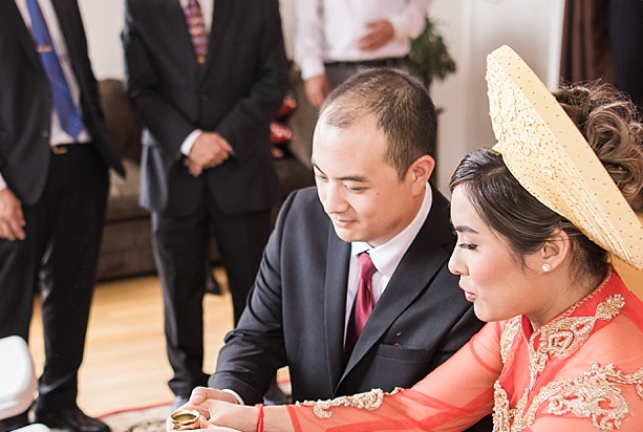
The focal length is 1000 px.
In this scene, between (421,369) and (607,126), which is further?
(421,369)

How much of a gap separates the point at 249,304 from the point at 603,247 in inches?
36.4

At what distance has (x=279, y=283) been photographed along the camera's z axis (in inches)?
84.4

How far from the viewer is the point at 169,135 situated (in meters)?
3.44

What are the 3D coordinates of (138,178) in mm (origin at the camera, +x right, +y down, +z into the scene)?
(-903, -179, 4945)

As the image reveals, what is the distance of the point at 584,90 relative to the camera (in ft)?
4.91

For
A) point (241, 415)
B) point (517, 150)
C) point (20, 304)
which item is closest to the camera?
point (517, 150)

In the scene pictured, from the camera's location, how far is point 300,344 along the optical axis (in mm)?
2049

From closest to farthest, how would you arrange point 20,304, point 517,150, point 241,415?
point 517,150, point 241,415, point 20,304

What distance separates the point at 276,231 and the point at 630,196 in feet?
2.93

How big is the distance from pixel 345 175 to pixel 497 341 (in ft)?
1.34

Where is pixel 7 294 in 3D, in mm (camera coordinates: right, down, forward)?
(-1025, 255, 3215)

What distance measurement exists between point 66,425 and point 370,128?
6.62ft

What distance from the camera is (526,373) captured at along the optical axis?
153cm

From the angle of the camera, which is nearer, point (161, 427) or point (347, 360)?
point (347, 360)

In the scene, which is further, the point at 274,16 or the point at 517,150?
the point at 274,16

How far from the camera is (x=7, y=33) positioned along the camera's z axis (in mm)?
3152

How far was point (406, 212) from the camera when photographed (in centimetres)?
189

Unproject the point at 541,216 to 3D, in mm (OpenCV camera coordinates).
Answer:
(301, 3, 1402)

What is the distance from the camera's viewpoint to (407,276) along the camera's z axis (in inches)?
73.6

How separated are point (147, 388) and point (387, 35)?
2279 millimetres

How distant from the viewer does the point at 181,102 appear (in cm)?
349

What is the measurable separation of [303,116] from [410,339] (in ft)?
12.0
